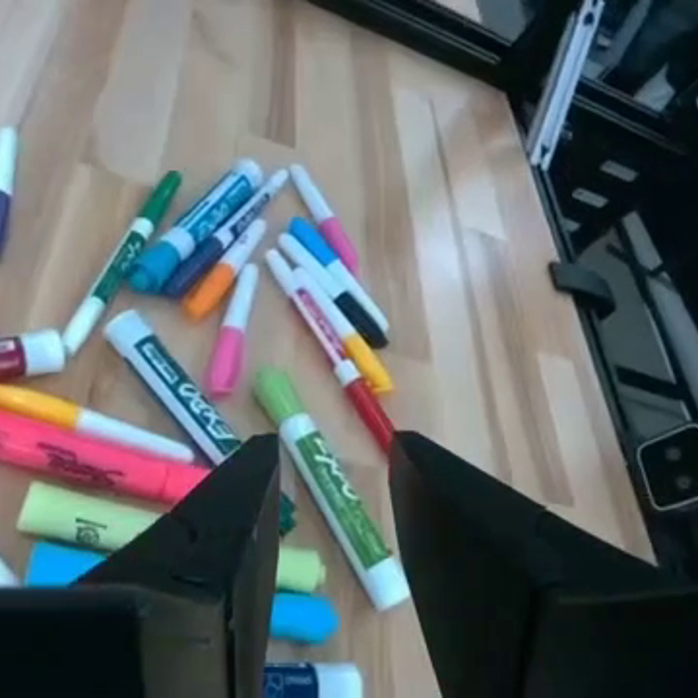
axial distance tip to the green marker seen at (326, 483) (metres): 0.151
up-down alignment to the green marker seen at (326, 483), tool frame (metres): 0.097 down
